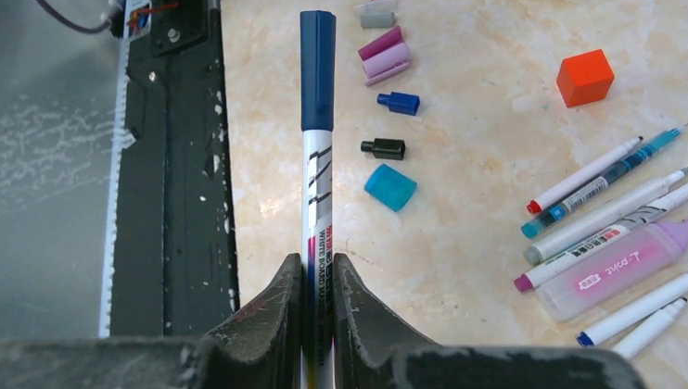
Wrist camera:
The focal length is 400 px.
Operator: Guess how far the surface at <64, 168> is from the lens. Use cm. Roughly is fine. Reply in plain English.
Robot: Measured from the camera, the surface at <64, 168> is 42 cm away.
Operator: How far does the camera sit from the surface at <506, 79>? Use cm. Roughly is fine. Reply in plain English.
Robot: The z-distance from the camera to the surface at <506, 79> is 32 cm.
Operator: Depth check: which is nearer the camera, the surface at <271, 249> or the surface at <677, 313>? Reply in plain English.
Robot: Checking the surface at <271, 249> against the surface at <677, 313>, the one with less depth is the surface at <677, 313>.
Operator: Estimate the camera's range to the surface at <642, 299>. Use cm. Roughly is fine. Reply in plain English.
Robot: By my estimate, the surface at <642, 299> is 23 cm from the camera.
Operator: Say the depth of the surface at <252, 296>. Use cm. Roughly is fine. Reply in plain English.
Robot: In camera coordinates, the surface at <252, 296> has a depth of 31 cm.
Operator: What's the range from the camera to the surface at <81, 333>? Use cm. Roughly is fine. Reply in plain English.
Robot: The range from the camera to the surface at <81, 333> is 33 cm.
